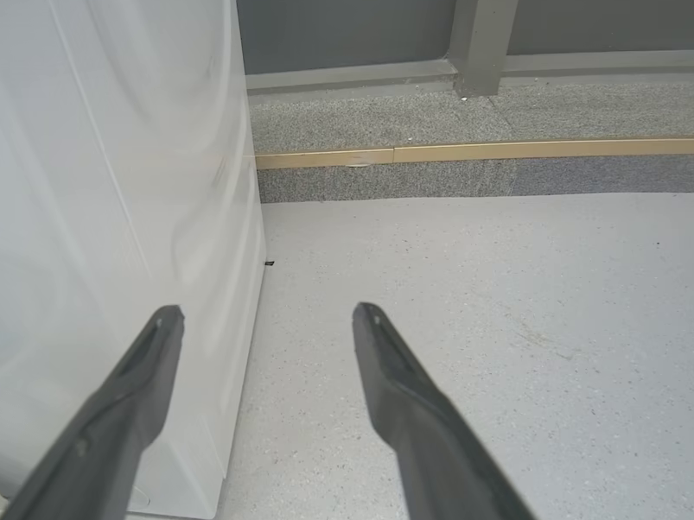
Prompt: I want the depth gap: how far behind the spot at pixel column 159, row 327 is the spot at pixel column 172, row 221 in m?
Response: roughly 0.203 meters

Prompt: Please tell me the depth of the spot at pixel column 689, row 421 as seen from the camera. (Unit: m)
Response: roughly 0.571 meters

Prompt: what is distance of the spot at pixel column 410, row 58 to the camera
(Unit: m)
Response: roughly 1.019 meters

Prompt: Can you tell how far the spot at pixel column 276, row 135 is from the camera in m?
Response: roughly 0.895 meters

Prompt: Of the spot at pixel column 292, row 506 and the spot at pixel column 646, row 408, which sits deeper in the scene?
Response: the spot at pixel column 646, row 408

